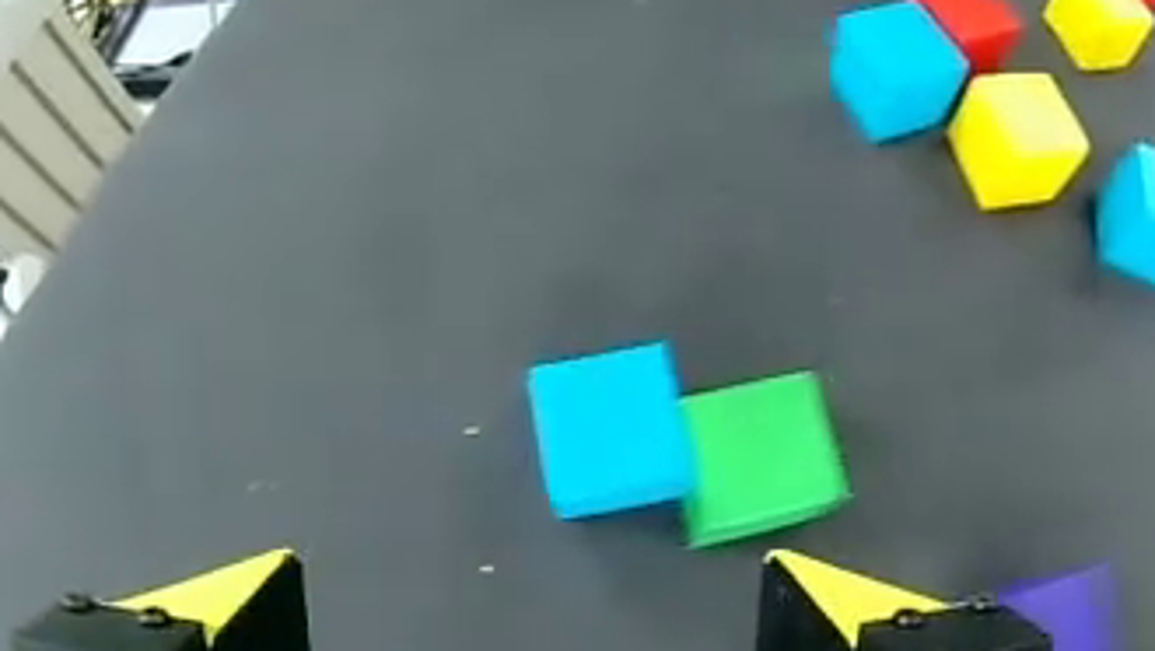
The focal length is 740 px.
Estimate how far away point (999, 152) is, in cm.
18.6
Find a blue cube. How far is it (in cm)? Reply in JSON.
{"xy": [610, 411], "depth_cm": 15.3}
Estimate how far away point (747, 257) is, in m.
0.20
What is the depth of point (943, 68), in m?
0.19
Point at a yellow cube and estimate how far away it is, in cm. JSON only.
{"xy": [1013, 134], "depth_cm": 17.9}
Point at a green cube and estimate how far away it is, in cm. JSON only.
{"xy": [764, 446], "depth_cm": 14.8}
